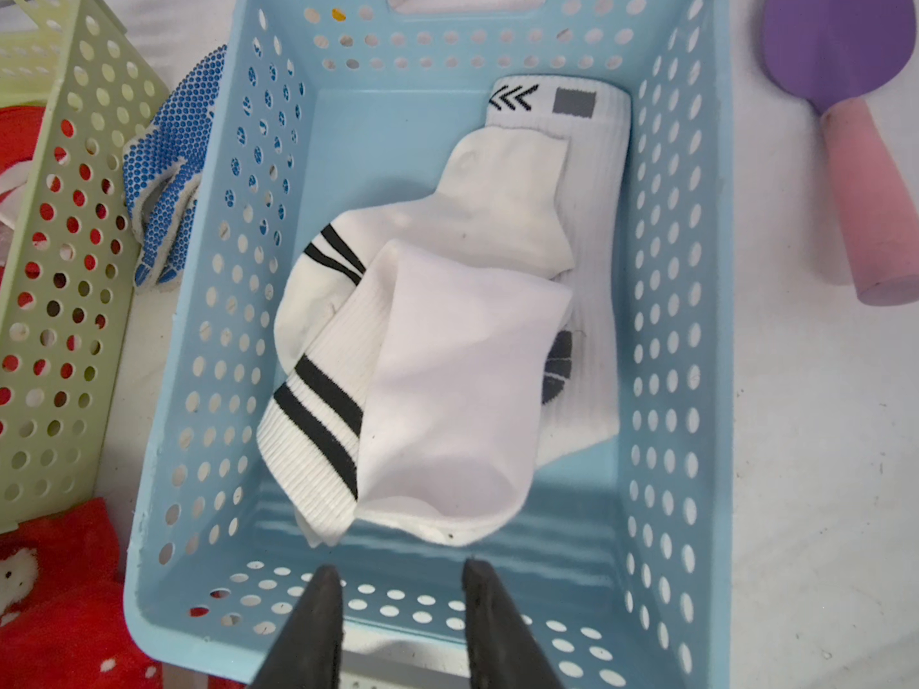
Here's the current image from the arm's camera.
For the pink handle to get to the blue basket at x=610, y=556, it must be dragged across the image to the left.
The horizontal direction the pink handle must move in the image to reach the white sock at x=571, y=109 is left.
